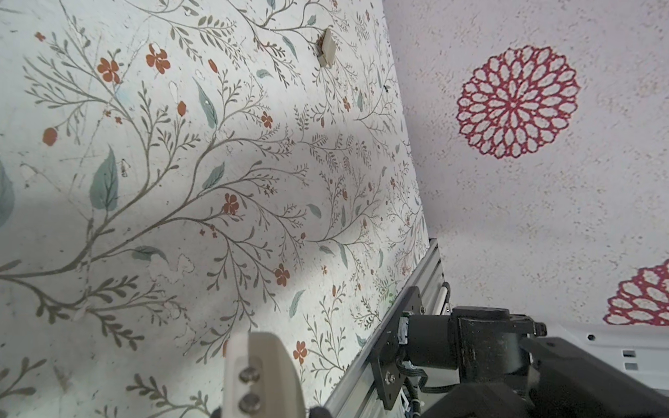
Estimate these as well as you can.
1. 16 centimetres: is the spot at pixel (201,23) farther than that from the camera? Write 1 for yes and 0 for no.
1
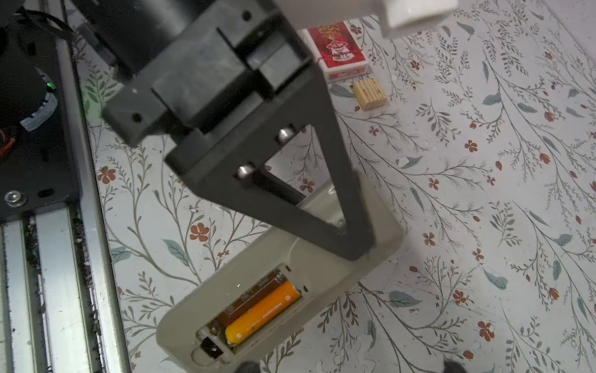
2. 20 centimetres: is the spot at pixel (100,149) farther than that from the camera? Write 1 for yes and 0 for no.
1
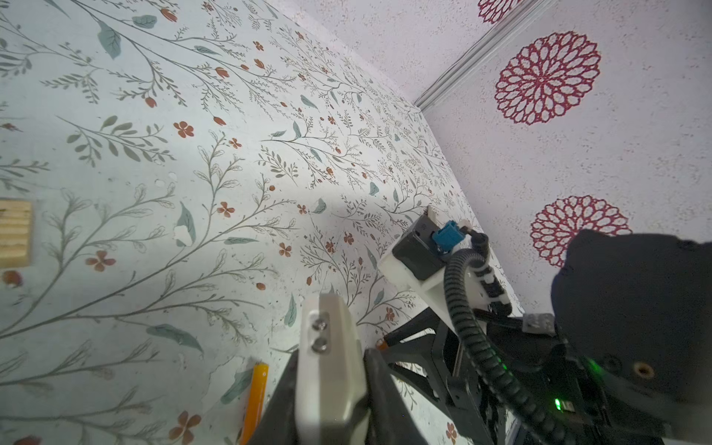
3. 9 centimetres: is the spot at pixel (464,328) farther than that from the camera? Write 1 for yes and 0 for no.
1
